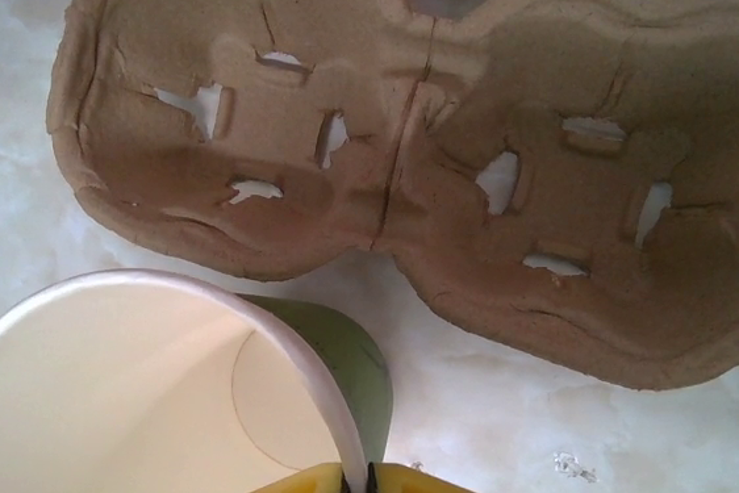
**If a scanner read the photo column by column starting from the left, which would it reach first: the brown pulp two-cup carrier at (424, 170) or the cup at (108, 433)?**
the cup

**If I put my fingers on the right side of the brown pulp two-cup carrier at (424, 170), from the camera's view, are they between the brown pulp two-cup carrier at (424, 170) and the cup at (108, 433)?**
no

